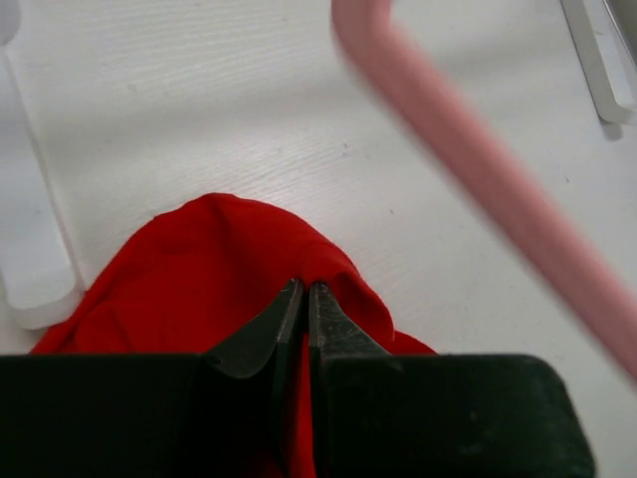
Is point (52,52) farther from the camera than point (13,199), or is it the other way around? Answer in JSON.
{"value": "point (52,52)"}
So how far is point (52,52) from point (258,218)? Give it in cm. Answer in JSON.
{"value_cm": 16.4}
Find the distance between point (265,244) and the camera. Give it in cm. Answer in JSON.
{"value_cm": 19.1}
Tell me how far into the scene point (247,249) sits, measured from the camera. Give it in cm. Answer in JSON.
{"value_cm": 20.1}
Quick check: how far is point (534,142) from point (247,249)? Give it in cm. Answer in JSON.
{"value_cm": 29.7}
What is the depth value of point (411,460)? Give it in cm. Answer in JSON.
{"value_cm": 2.9}
